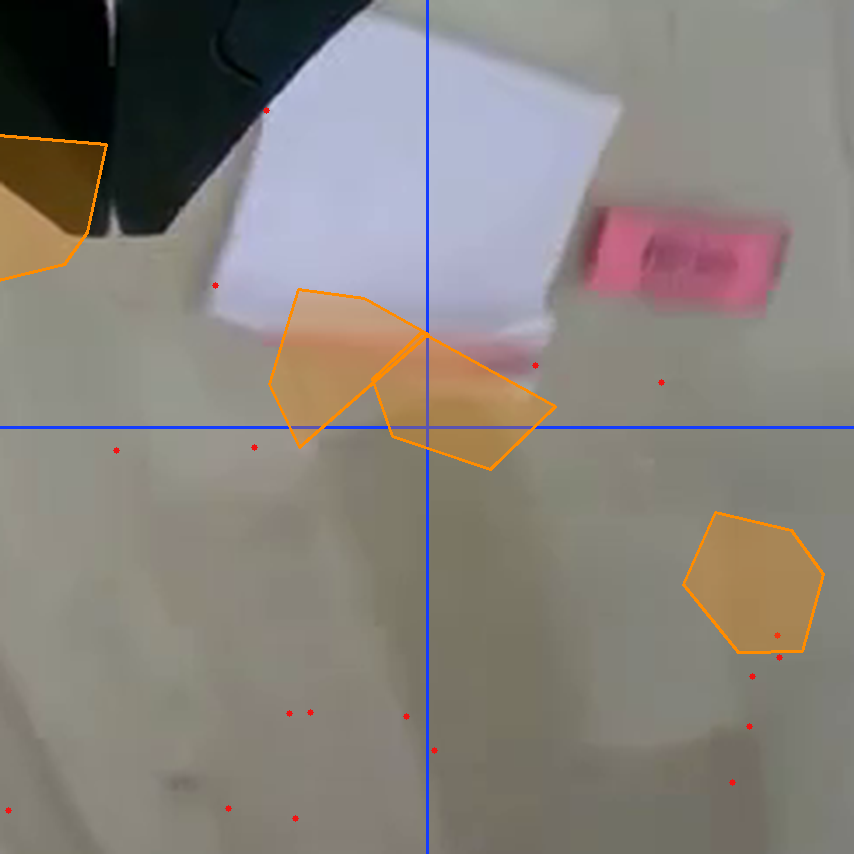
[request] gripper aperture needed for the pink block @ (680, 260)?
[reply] 22 millimetres
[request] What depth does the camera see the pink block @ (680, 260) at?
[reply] 269 millimetres
